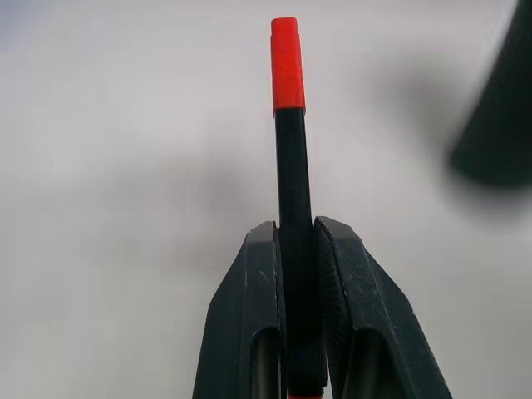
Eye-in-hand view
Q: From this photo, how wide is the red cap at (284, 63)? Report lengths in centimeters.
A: Best guess: 1.1 centimeters.
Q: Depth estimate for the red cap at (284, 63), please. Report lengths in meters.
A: 0.112 meters from the camera.
